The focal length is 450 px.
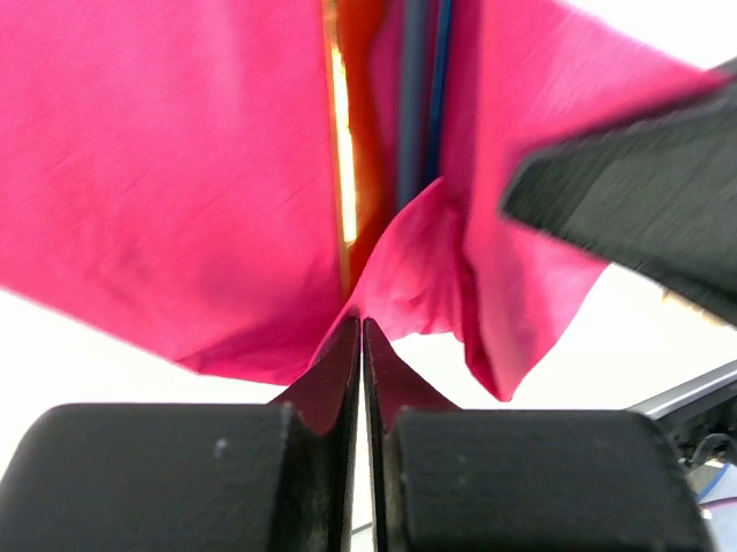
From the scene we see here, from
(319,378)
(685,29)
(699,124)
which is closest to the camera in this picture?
(699,124)

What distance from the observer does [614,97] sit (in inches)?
2.75

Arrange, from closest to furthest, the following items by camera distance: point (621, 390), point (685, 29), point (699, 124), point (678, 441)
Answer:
1. point (699, 124)
2. point (685, 29)
3. point (621, 390)
4. point (678, 441)

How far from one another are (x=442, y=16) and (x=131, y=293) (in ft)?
0.384

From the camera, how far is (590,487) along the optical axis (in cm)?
3.1

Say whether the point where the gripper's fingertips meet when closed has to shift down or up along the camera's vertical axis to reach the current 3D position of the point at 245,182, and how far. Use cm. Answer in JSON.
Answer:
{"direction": "up", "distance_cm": 4.5}

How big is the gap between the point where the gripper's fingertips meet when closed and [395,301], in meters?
0.020

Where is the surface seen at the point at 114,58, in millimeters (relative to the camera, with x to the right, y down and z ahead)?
(-59, -51, 104)

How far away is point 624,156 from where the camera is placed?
0.067 metres

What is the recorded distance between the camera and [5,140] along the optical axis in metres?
0.101

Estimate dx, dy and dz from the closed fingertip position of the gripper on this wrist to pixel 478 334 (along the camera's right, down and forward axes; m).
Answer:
(0.042, 0.002, 0.012)

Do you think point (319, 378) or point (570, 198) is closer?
point (570, 198)

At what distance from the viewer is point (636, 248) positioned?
0.252 feet

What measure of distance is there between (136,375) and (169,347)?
0.55 inches

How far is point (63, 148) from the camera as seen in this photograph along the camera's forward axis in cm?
10.6

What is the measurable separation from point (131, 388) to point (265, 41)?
4.22 inches

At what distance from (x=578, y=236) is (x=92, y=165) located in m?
0.110

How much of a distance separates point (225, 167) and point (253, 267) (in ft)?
0.099

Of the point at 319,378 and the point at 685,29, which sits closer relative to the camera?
the point at 319,378

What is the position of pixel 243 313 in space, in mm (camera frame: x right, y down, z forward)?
(-39, 11, 140)

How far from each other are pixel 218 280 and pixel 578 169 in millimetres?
100

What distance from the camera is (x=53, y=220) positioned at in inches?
4.30

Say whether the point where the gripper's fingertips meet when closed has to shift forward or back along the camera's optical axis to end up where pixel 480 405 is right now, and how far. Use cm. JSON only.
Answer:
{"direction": "forward", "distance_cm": 7.0}

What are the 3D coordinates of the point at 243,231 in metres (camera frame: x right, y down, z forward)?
(-0.036, -0.014, 0.130)

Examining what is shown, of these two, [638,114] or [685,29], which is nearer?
[638,114]

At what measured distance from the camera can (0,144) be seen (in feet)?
0.331

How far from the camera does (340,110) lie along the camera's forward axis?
0.129m
